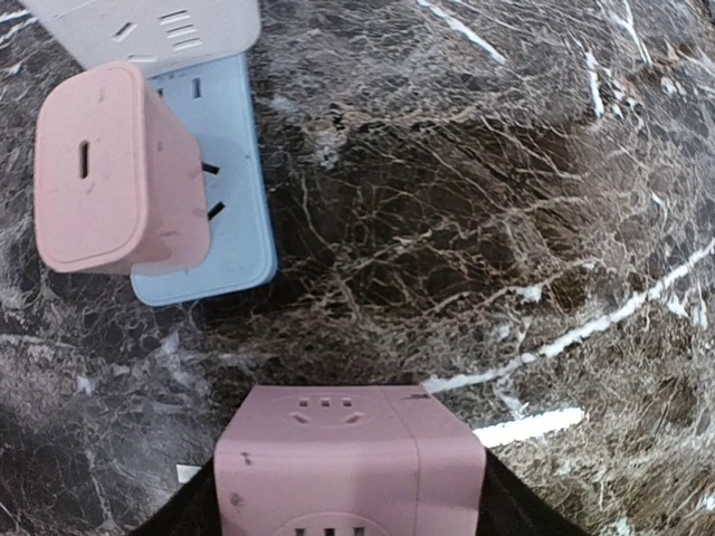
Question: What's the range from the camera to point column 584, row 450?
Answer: 137 mm.

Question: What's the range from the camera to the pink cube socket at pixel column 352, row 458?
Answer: 70 mm.

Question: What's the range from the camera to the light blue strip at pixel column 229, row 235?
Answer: 103 mm.

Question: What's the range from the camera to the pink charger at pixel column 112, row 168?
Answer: 60 mm.

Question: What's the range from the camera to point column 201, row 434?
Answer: 125 mm.

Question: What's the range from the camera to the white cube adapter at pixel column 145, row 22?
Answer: 74 mm.

